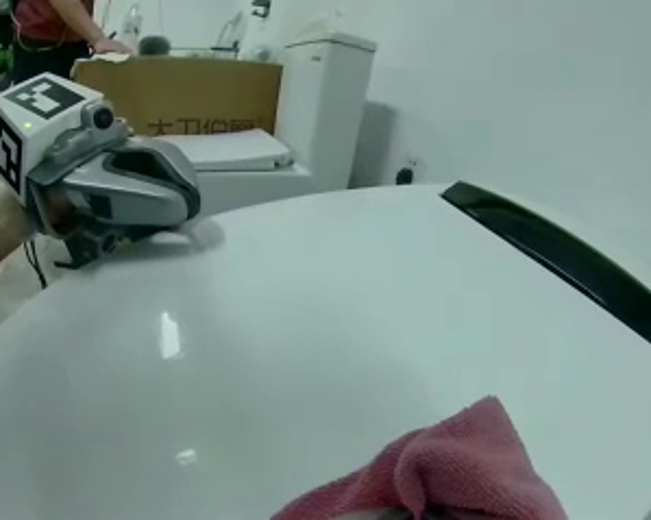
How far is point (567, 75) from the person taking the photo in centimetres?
45.1

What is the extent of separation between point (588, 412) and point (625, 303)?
13.3 centimetres

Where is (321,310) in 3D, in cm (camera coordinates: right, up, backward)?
(-0.3, -3.0, -20.3)

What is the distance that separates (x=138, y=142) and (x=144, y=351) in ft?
0.635

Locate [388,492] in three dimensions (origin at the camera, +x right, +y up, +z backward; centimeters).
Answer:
(1.7, -7.6, -8.9)

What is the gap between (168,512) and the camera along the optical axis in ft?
0.336

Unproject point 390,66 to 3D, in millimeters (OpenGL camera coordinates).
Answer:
(153, 542, -879)

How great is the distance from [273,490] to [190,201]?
8.45 inches

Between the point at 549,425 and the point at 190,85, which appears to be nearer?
the point at 549,425

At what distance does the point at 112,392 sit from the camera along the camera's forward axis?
0.500 ft

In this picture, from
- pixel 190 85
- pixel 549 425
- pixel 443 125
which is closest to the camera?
pixel 549 425

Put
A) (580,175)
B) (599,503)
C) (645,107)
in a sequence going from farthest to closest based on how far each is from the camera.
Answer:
1. (580,175)
2. (645,107)
3. (599,503)

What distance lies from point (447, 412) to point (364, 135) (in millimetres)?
981

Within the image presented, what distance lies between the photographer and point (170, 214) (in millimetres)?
257

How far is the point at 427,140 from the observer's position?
0.763 meters

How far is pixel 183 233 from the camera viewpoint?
29.9 cm

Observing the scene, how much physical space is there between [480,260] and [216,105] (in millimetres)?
1098

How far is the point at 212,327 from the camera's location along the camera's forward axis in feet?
0.630

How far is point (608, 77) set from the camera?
15.25 inches

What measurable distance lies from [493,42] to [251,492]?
2.617ft

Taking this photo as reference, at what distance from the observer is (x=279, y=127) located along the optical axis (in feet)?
3.433

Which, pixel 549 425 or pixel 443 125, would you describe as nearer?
pixel 549 425

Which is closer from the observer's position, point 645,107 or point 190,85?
point 645,107
